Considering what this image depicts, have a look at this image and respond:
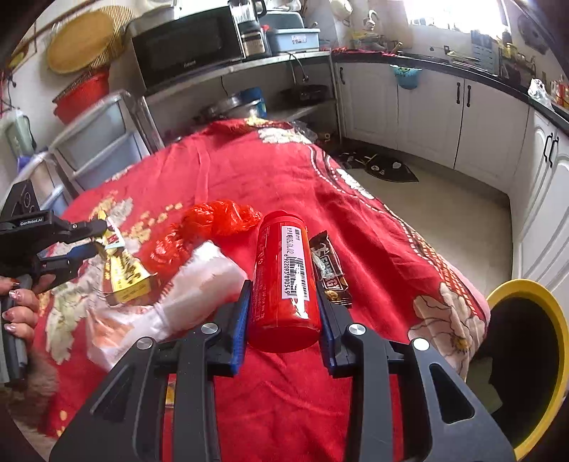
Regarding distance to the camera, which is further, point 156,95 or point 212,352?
point 156,95

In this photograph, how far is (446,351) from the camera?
117mm

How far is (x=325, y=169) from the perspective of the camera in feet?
1.038

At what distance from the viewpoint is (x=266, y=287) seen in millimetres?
97

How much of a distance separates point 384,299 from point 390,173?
4.215 ft

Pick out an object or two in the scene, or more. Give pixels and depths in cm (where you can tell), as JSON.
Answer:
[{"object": "red flowered cloth", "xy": [285, 170], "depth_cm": 32.0}, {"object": "white plastic bag", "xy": [185, 288], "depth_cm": 16.8}, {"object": "brown candy wrapper", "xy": [329, 270], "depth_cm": 18.6}, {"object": "red can", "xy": [281, 281], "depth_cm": 9.7}, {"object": "crumpled red bag", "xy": [213, 220], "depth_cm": 22.0}, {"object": "bin", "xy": [544, 302]}]

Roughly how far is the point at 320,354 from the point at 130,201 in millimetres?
465

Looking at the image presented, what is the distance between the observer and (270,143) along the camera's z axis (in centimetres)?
42.1

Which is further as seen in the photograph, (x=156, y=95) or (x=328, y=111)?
(x=328, y=111)

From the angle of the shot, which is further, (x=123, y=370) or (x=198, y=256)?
(x=198, y=256)

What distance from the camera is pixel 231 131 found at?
49.4 centimetres

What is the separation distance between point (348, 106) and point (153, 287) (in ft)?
5.104

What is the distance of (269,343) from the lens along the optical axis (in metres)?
0.089

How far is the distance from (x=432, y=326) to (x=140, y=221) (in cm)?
42.4

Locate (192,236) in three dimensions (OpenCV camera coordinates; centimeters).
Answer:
(-9.2, 0.3, 20.8)

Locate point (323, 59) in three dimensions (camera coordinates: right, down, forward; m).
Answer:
(0.267, -1.157, 1.092)

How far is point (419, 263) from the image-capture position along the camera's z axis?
0.168m

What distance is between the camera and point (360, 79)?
106.0 cm
